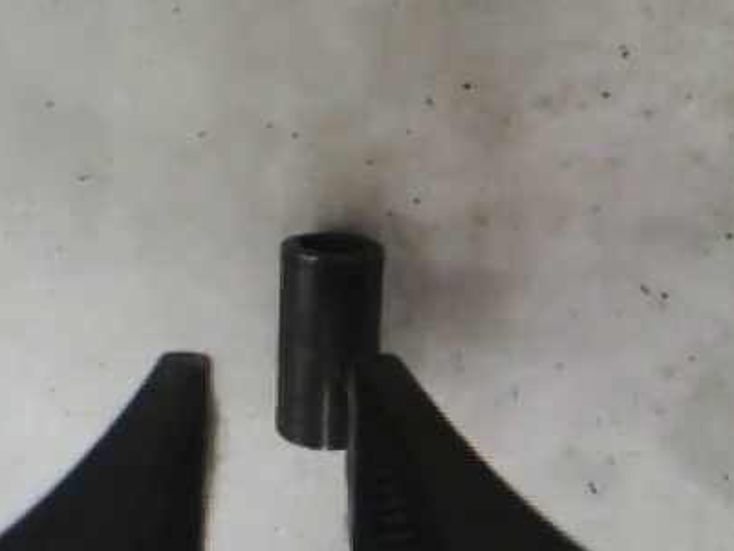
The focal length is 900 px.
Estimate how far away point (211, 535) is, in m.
0.181
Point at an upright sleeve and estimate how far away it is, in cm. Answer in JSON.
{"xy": [330, 339], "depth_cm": 15.3}
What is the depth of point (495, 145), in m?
0.157
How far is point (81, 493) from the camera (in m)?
0.081
